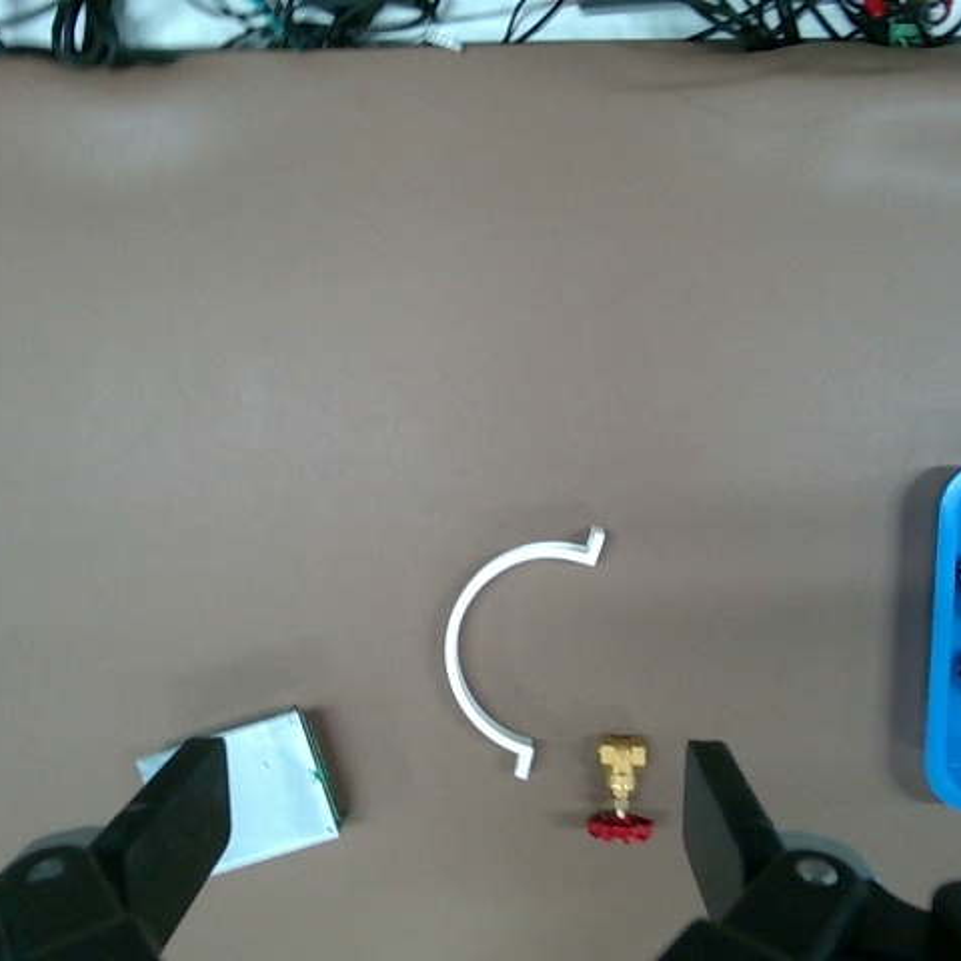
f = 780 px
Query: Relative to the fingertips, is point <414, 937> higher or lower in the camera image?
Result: lower
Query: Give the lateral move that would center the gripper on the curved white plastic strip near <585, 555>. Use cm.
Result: right: 7.1 cm
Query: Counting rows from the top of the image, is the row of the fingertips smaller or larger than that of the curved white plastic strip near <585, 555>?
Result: larger
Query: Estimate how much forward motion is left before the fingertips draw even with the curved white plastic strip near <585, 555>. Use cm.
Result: 42.7 cm
